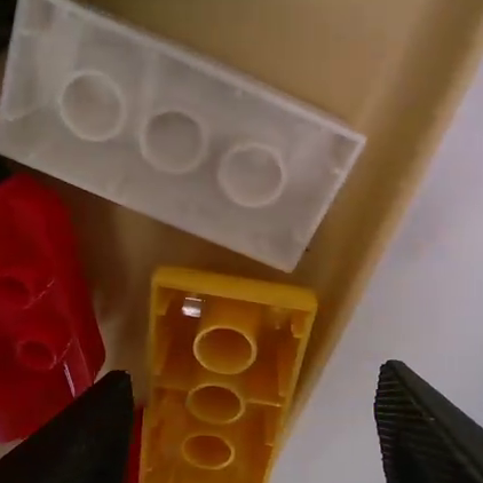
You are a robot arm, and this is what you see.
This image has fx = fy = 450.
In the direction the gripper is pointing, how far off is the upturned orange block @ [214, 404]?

Estimated 7 mm.

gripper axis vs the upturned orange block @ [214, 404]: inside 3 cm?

yes

